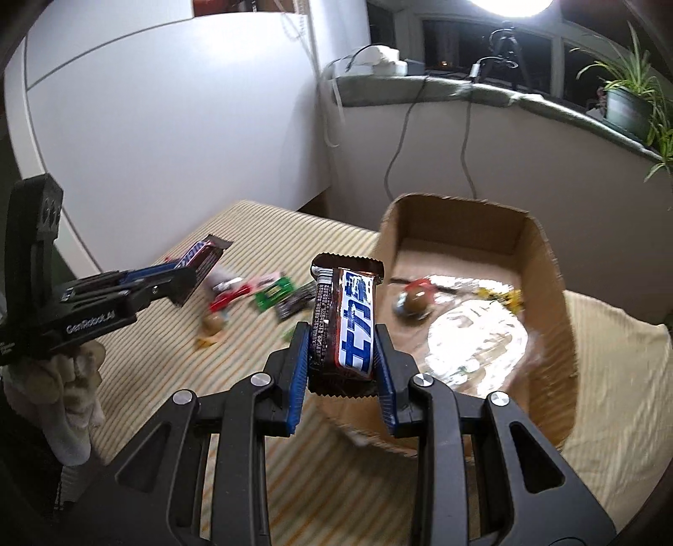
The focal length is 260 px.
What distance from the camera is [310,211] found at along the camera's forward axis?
0.786 meters

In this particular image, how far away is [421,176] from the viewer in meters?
0.559

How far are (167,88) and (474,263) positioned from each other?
52.7 cm

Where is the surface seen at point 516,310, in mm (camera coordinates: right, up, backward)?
(179, -46, -214)

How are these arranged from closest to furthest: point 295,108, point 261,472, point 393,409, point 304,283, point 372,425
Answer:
point 261,472
point 393,409
point 372,425
point 304,283
point 295,108

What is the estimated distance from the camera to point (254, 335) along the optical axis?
9.66 inches

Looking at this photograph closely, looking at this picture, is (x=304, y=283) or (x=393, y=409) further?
(x=304, y=283)

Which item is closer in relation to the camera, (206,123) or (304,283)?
(304,283)

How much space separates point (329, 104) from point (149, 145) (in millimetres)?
447

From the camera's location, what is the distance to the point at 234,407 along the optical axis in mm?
62

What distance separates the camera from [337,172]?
2.278 ft

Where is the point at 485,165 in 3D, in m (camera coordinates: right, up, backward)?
(0.311, 0.212, -0.456)

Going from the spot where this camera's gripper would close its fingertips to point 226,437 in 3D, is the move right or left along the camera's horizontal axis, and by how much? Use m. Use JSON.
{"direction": "left", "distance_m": 0.029}

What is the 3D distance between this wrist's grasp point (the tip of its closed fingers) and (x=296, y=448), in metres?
0.114

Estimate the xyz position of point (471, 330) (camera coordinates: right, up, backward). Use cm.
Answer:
(10.0, -5.0, -17.3)

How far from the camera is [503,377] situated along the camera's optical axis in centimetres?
14.1

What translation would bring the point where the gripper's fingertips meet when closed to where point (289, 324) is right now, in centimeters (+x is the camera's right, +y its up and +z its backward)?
(-5.1, -2.3, -12.3)

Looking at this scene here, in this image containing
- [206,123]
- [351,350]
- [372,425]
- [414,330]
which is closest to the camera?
[351,350]

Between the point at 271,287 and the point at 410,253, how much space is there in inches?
6.49

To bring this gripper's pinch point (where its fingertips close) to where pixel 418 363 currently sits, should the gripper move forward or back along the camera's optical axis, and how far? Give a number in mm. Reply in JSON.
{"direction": "forward", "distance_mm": 39}

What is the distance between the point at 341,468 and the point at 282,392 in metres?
0.134

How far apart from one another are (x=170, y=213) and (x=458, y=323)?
0.458 m

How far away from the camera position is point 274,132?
20.20 inches

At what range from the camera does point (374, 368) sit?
0.320 feet

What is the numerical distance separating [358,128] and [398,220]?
39.7cm

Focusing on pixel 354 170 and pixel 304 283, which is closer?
pixel 304 283

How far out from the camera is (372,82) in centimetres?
48.0
